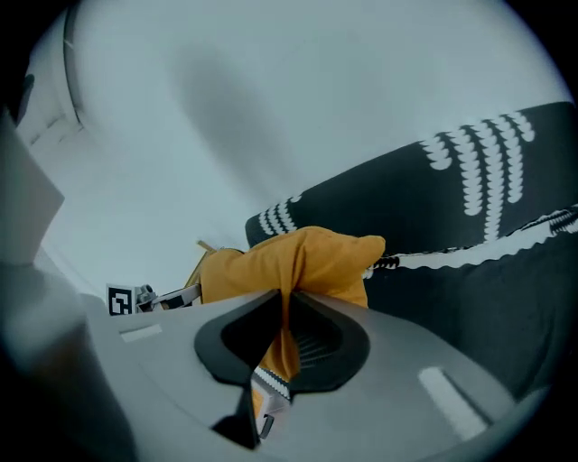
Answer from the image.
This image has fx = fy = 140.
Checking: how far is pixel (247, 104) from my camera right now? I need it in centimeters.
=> Roughly 28.4 centimeters.
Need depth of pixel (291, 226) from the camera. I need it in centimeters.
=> Roughly 51.9 centimeters.
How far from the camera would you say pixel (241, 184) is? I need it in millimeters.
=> Roughly 536 millimeters.
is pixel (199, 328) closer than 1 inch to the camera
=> No.
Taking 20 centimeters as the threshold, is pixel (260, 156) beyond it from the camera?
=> Yes.
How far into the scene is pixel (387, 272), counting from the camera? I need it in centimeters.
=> Roughly 35.2 centimeters.
